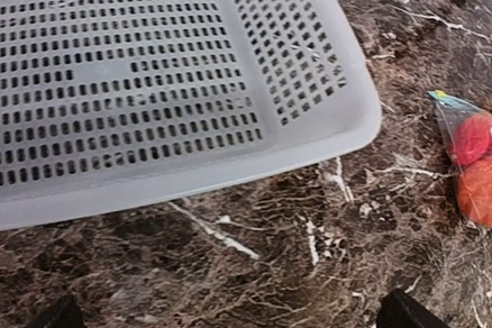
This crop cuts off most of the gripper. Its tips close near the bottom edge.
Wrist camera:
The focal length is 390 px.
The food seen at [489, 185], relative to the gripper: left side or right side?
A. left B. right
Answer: B
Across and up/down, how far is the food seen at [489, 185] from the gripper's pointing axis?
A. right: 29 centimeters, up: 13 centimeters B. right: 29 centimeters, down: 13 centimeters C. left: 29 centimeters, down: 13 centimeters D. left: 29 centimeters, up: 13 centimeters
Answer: B
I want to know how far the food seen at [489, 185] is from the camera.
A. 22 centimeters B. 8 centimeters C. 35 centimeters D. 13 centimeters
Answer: C
